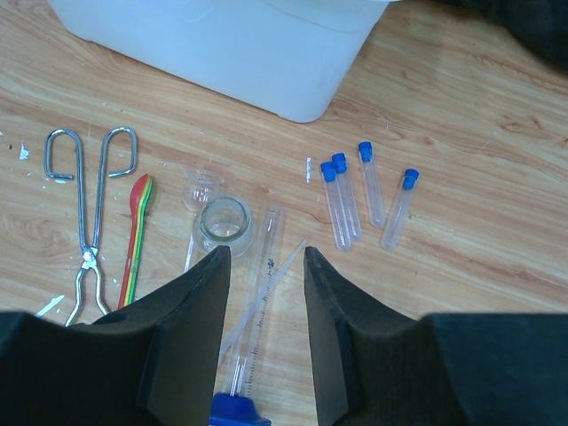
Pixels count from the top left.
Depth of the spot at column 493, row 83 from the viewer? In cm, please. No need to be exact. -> 40 cm.
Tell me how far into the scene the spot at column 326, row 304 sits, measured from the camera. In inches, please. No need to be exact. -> 3 in.
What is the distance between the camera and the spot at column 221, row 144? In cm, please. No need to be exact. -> 33 cm.
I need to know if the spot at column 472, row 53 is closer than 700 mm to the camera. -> Yes.
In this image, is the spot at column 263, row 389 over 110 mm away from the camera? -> Yes.
